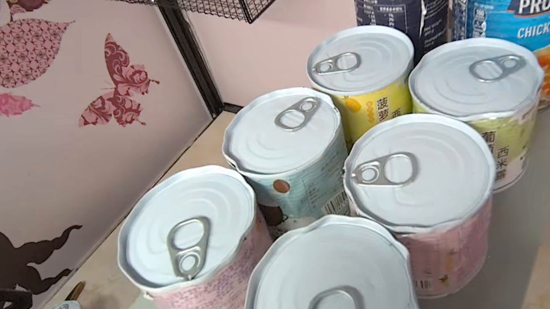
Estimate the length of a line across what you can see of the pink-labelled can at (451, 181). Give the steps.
Actual size ≈ 6.4 cm
Endpoints: (389, 230), (489, 153)
Size in the image = √((489 − 389)² + (230 − 153)²) = 126 px
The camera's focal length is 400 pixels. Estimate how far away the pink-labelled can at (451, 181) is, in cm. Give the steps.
Distance from the camera = focal length × actual size ÷ size in the image = 400 × 6.4 ÷ 126 = 20.3 cm
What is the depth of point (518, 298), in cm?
21.0
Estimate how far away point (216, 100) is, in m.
1.009
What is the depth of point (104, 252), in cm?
76.1
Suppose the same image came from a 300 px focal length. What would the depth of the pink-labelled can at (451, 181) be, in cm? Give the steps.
Distance from the camera = focal length × actual size ÷ size in the image = 300 × 6.4 ÷ 126 = 15.2 cm
